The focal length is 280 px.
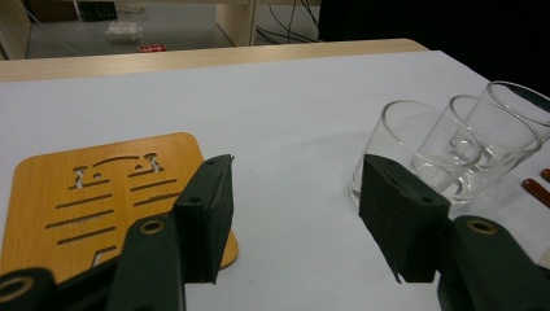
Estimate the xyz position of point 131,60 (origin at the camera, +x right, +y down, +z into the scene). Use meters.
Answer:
(-0.201, -0.135, 0.395)

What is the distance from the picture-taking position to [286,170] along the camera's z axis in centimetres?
27.0

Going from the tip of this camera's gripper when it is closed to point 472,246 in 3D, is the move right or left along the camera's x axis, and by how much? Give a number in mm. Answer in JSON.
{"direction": "right", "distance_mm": 32}

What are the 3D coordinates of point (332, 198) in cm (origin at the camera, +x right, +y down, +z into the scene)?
(5.3, 3.9, 25.5)

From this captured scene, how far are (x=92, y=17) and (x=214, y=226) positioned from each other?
7.617ft

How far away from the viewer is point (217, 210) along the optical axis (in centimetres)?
7.6

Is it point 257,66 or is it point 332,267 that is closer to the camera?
point 332,267

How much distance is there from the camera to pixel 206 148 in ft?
0.893

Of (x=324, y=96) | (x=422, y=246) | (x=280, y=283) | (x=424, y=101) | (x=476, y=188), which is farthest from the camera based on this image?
(x=424, y=101)

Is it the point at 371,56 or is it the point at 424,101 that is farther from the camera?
the point at 371,56

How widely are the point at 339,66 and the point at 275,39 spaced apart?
1.788 metres

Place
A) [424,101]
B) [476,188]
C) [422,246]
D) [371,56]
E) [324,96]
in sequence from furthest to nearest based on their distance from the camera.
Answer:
[371,56] → [424,101] → [324,96] → [476,188] → [422,246]

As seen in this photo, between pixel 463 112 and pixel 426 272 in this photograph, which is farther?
pixel 463 112

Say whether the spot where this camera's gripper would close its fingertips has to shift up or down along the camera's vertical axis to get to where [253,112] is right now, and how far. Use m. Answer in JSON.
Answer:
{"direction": "up", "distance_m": 0.058}

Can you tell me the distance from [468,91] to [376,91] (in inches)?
7.34

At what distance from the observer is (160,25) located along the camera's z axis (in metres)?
1.958

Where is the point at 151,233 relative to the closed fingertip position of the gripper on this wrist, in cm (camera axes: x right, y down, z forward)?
(-3.8, 1.1, -4.9)

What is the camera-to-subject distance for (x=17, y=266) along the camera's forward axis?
172mm

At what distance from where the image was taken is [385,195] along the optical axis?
0.272ft

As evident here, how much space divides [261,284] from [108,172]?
0.152m

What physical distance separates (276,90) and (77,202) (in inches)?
9.80

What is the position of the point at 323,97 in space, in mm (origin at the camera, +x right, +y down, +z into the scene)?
(65, -77, 373)

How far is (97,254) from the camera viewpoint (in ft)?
0.609

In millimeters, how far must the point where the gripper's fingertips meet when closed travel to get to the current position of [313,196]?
145

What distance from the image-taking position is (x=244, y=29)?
175.7 centimetres

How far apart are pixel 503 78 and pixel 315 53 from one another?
3.264 ft

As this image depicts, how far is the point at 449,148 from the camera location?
0.227m
